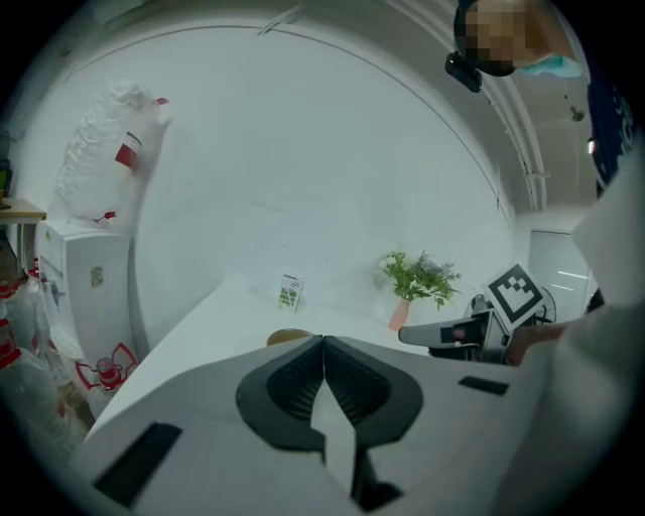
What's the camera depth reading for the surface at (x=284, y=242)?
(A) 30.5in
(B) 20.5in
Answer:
B
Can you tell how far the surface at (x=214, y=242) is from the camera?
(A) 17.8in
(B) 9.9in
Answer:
A
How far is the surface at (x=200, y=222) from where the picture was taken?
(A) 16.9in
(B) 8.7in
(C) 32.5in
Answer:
A
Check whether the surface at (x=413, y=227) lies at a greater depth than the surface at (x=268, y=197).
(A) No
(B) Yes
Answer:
B
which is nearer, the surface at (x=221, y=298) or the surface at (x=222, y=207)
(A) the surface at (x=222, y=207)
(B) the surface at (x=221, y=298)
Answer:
B
